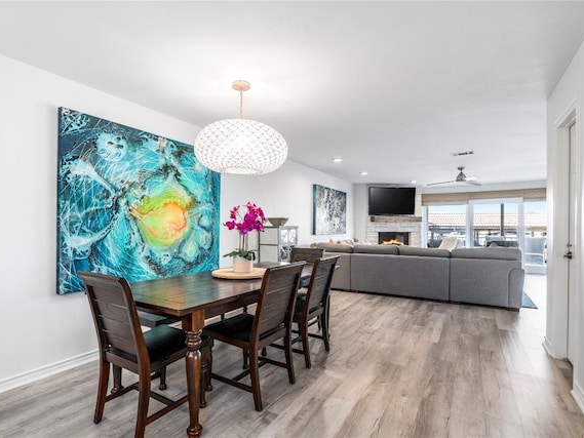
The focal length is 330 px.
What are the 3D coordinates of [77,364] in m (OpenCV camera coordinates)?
(-1.75, 1.19, 2.68)

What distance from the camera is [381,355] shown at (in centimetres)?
289

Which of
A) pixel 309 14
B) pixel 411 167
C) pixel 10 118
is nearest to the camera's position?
pixel 309 14

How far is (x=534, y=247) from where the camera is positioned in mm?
8296

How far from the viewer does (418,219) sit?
9.47 metres

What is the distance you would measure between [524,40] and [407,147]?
9.27 ft

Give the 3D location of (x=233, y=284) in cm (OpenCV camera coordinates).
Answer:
(-41, 46, 232)

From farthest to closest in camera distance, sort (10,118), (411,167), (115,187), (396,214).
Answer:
(396,214) > (411,167) > (115,187) > (10,118)

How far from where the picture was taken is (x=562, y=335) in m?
2.80

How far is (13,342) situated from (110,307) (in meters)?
1.28

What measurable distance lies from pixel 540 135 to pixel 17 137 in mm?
5498

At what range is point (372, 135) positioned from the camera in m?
4.33

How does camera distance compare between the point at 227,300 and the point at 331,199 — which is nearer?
the point at 227,300

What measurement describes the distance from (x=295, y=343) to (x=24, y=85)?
9.65 feet

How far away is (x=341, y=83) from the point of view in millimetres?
2724

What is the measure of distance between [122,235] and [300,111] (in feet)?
6.82

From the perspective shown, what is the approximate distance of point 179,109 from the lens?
336cm

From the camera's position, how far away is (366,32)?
6.56 feet

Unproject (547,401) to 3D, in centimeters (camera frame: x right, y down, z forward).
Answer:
(162, 116, 214)

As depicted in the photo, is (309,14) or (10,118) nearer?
(309,14)

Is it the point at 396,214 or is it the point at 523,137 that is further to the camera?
the point at 396,214

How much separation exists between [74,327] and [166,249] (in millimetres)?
1024

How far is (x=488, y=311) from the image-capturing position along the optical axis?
4.42 m
